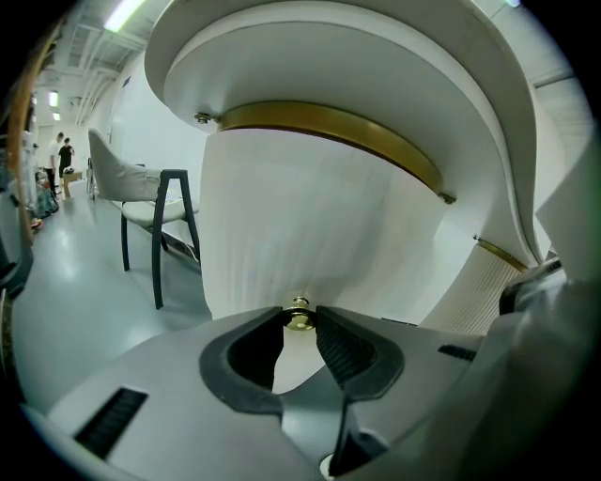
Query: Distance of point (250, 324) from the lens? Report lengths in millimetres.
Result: 77
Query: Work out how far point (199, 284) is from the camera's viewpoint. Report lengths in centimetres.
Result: 74.9
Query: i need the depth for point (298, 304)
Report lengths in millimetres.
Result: 110
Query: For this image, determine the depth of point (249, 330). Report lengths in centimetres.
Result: 7.1
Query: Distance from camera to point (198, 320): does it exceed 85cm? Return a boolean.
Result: False
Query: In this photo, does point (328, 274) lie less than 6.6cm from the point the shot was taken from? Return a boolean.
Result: False
